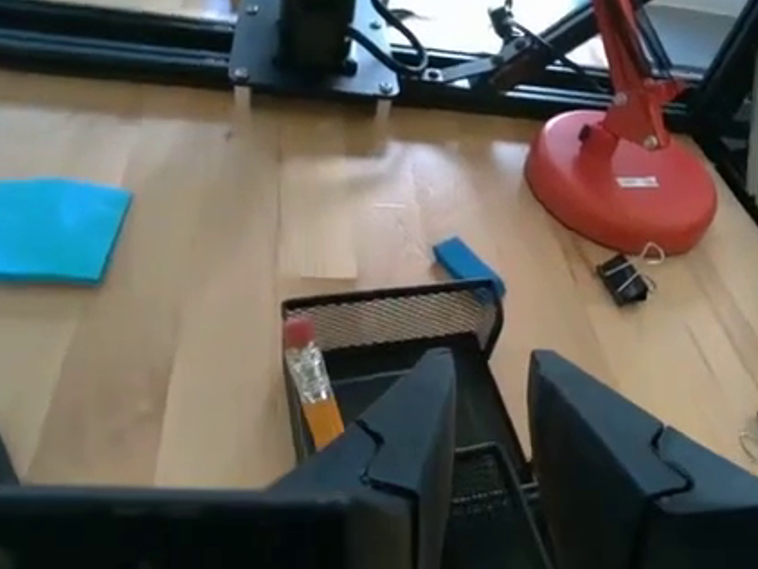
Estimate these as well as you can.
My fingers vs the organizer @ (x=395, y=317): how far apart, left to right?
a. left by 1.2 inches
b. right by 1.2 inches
a
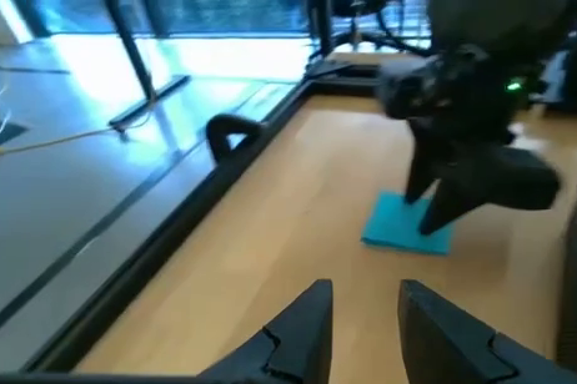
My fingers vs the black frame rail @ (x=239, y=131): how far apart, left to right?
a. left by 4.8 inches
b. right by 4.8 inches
a
